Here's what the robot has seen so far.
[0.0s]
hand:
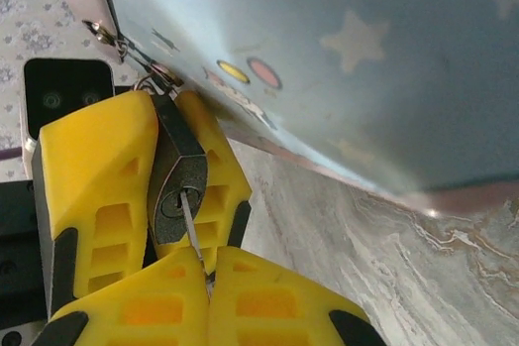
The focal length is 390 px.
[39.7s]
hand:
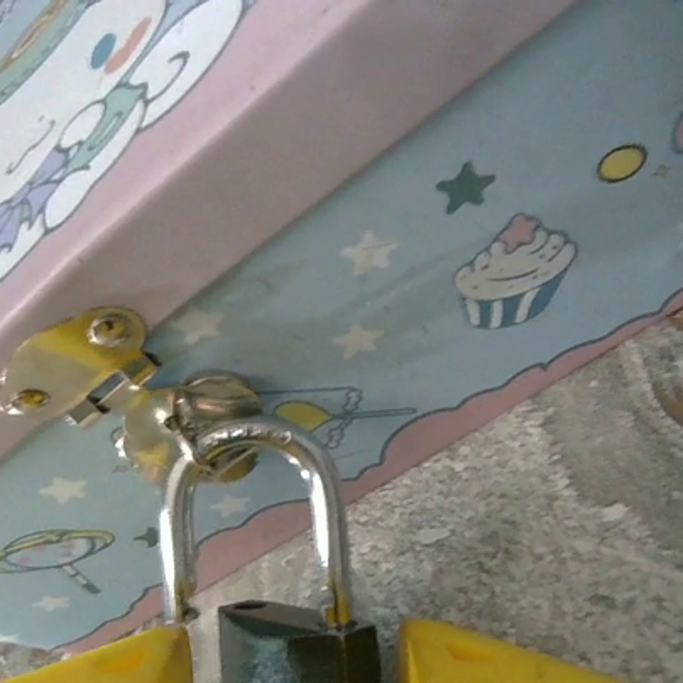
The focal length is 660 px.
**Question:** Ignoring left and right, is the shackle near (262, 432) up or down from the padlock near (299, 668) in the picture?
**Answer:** up

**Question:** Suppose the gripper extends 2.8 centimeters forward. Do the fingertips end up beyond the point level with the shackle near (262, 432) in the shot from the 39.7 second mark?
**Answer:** yes

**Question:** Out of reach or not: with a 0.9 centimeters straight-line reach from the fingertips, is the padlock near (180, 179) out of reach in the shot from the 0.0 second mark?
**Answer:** yes

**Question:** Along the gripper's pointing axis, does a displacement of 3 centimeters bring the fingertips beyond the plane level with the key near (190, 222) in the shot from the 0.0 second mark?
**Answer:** yes

